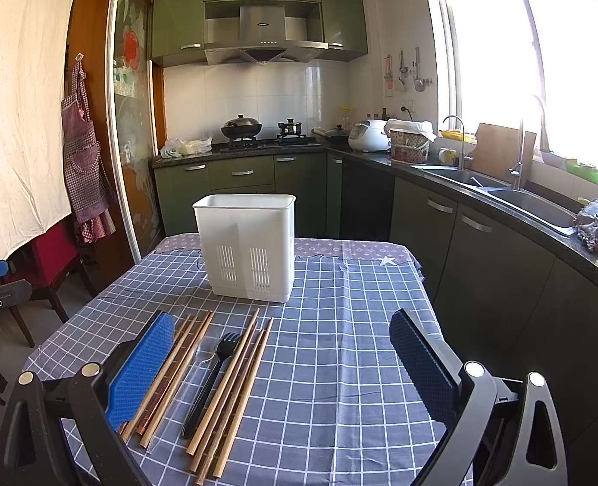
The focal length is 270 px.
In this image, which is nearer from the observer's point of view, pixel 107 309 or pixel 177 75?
pixel 107 309

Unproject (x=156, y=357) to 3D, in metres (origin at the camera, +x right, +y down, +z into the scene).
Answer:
(-0.055, 0.046, 0.087)

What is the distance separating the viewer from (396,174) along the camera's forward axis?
3.621ft

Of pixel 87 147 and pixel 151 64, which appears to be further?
pixel 151 64

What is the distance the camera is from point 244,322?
0.367 m

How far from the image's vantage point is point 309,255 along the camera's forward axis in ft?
1.822

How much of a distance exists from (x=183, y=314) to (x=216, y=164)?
1565 millimetres

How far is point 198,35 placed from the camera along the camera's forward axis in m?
1.428

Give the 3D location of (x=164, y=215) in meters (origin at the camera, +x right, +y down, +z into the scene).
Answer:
(-0.998, -0.202, 1.787)

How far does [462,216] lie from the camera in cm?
74.7

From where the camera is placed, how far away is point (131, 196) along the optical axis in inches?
50.22

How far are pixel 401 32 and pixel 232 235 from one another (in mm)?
2065

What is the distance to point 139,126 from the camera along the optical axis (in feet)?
4.573

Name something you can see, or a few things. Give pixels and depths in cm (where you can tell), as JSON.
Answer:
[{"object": "sink", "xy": [510, 193]}, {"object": "white slotted utensil holder", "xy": [248, 246], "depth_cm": 37.1}, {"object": "black plastic fork", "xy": [212, 376], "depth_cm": 27.5}, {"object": "blue-and-white checked tablecloth", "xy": [345, 344], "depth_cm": 32.9}]

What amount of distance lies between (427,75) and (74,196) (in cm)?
221.9

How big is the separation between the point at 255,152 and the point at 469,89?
1538 mm

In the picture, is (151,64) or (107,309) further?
(151,64)

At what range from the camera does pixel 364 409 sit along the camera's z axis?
0.780 ft
